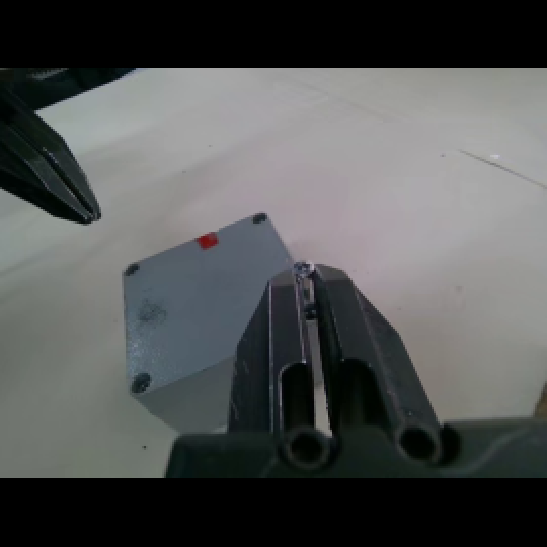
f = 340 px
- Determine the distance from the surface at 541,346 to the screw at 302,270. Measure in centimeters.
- 13.4 cm.
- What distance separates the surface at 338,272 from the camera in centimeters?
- 9.2 cm.
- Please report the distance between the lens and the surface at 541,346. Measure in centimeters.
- 15.3 cm.
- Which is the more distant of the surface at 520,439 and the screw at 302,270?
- The screw at 302,270.
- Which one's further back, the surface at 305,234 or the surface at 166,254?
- The surface at 305,234.
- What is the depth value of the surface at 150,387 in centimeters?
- 11.6 cm.
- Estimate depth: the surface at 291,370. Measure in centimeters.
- 6.2 cm.
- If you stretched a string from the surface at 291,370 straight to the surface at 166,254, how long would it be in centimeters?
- 11.5 cm.
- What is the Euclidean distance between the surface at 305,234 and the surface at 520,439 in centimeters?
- 18.9 cm.
